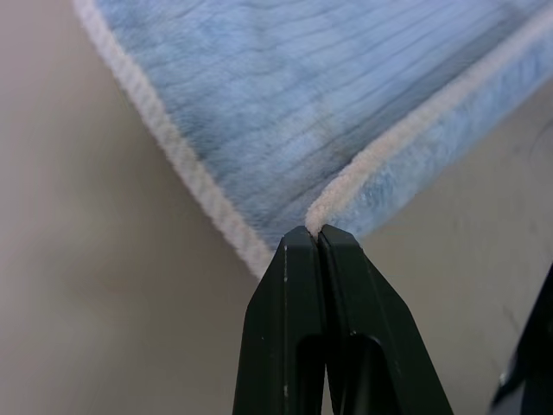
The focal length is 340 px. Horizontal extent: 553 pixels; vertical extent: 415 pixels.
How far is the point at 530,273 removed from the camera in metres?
0.222

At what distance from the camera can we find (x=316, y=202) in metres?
0.098

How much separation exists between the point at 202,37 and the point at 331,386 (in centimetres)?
14.0

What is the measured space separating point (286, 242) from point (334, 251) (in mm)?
11

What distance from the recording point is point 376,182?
112 mm

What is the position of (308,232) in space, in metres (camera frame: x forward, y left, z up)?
(0.089, -0.008, -0.006)

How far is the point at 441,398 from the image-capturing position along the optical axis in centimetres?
5.2

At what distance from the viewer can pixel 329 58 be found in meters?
0.166

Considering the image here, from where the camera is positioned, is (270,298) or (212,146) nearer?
(270,298)

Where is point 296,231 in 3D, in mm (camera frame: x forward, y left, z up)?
(89, -5, -6)

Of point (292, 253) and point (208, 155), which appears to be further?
point (208, 155)

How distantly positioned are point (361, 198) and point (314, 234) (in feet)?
0.083

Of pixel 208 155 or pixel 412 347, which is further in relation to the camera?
pixel 208 155

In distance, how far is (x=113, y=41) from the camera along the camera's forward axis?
0.140 metres

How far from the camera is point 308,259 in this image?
73mm

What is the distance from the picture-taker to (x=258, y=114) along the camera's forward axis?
140mm

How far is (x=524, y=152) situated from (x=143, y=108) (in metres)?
0.257

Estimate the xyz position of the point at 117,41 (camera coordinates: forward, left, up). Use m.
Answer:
(0.140, 0.066, 0.070)

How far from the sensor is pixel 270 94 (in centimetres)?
14.4

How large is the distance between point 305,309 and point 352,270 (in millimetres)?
15

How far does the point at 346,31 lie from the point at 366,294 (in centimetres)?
15.9
